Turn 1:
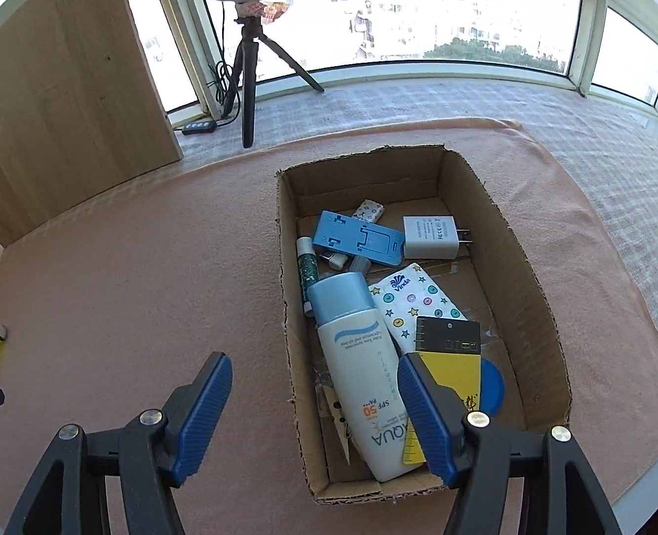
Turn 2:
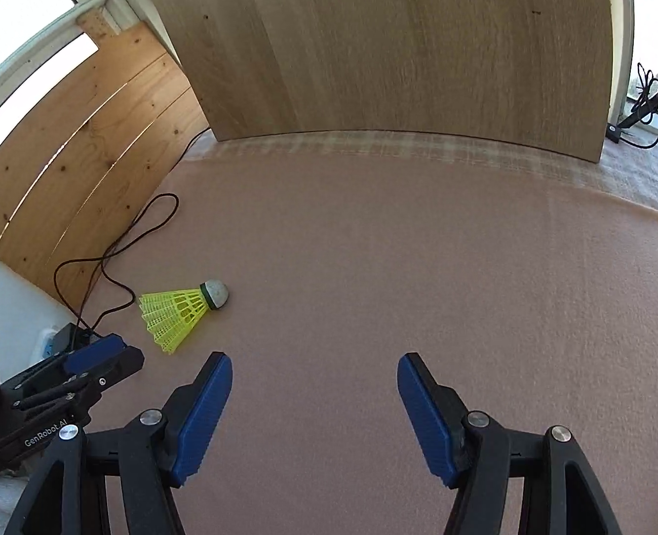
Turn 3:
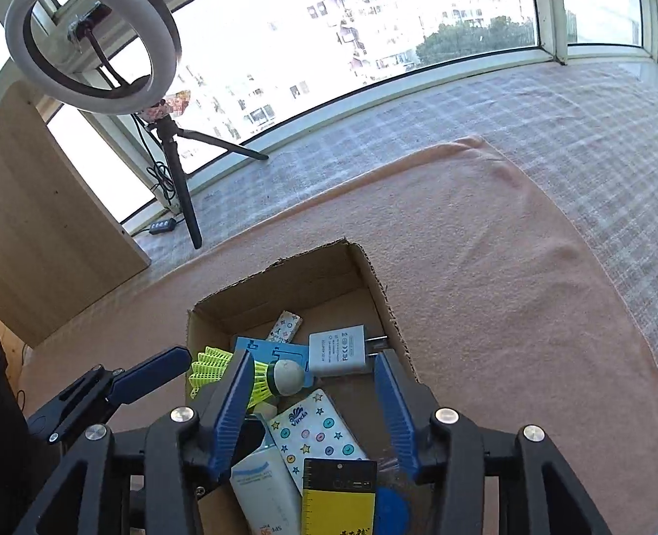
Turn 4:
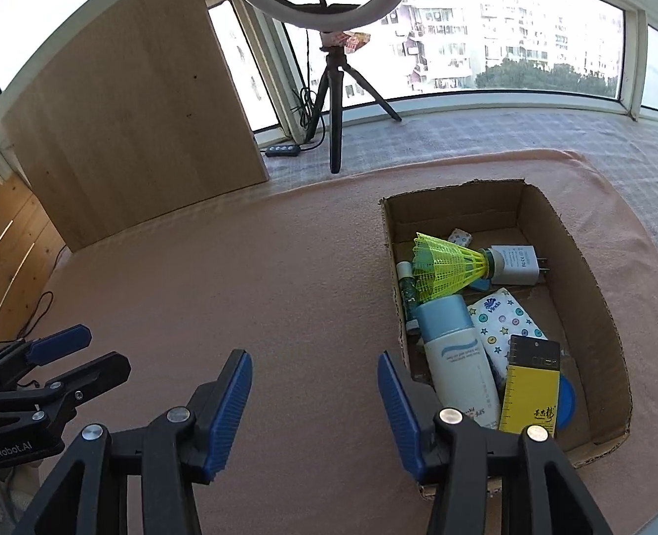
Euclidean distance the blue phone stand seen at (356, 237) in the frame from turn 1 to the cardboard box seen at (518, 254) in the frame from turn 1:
137mm.
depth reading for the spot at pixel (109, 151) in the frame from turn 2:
366mm.
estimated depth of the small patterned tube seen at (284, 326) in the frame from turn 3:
273mm.
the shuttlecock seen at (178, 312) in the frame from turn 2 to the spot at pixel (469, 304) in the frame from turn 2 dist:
237mm.
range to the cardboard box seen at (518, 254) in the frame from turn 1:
193mm.
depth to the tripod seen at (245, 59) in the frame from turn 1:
342mm.
